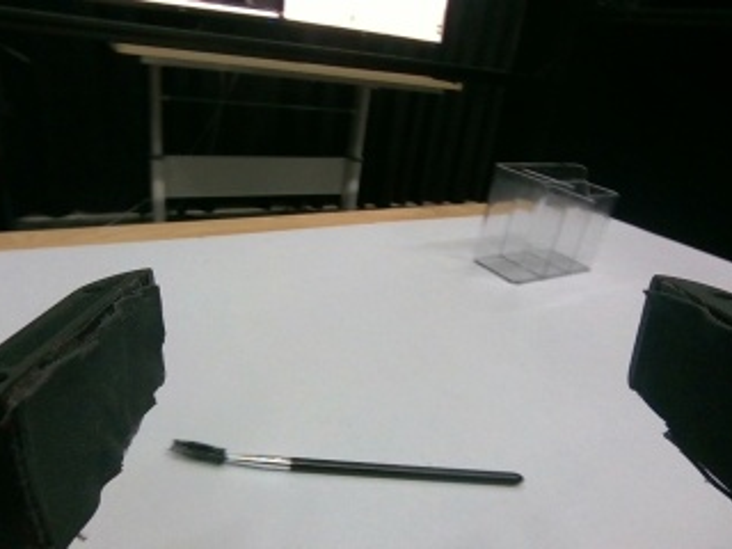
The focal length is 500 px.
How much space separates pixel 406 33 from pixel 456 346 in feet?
5.357

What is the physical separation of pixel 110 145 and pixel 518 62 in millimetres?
1488

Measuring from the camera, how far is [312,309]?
0.375 meters

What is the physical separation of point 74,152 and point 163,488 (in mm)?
1930

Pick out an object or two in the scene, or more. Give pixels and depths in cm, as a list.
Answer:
- brush (346, 465): 23.8 cm

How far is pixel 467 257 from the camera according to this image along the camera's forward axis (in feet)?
1.705

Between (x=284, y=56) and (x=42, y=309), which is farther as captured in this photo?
(x=284, y=56)

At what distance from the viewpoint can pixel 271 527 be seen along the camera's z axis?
0.671 feet

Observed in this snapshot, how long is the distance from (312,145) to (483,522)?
2.004 m

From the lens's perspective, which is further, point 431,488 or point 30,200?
point 30,200

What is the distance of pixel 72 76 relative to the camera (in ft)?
5.487

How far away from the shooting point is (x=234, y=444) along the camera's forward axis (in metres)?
0.242

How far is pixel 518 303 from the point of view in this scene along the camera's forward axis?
0.434m

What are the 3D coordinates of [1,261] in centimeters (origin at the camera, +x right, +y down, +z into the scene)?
(-28.0, -1.0, 36.9)

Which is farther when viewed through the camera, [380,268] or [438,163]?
[438,163]

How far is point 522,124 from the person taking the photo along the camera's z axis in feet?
5.536

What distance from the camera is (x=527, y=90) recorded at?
1.650m

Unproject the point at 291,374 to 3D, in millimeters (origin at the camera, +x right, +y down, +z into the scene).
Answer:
(-45, 60, 300)
